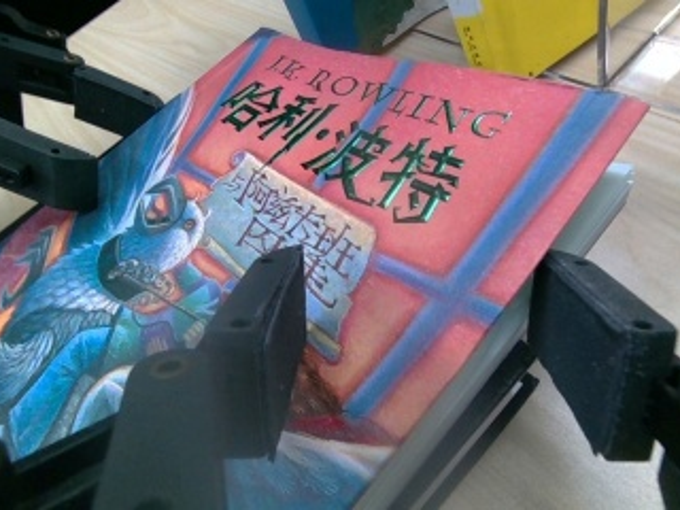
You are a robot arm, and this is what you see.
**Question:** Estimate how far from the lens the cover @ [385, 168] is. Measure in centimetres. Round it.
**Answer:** 12 centimetres

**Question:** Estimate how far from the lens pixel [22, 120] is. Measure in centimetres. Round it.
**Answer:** 22 centimetres

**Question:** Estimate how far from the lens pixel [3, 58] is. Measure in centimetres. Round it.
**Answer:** 20 centimetres

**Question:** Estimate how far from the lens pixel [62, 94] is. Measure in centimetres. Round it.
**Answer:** 21 centimetres

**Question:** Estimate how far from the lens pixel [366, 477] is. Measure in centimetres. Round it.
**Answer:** 10 centimetres

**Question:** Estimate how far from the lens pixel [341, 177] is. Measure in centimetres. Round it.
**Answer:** 14 centimetres

